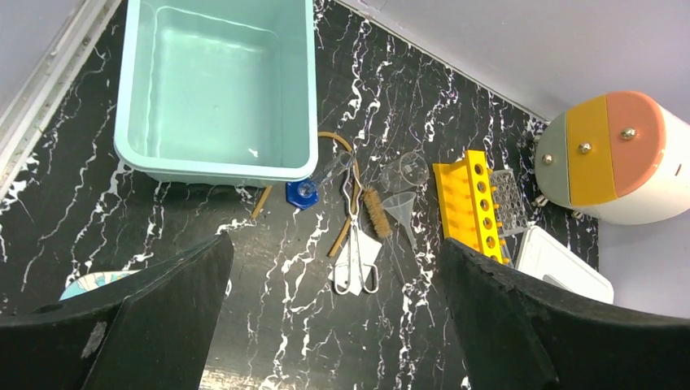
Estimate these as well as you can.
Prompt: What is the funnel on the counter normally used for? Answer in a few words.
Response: Pouring liquids into narrow openings

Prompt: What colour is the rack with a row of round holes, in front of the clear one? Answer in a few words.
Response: Yellow

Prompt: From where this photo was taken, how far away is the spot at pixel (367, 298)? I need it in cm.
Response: In this image, the depth of the spot at pixel (367, 298) is roughly 57.0 cm.

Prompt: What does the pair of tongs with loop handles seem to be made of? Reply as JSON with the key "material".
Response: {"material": "metal"}

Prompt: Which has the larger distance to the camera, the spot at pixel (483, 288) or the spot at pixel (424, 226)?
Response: Looking at the spot at pixel (483, 288) and the spot at pixel (424, 226), the one further back is the spot at pixel (424, 226).

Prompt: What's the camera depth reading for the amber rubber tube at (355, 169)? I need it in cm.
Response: The camera is separated from the amber rubber tube at (355, 169) by 60.9 cm.

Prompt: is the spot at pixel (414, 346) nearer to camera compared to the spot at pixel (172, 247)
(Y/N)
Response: N

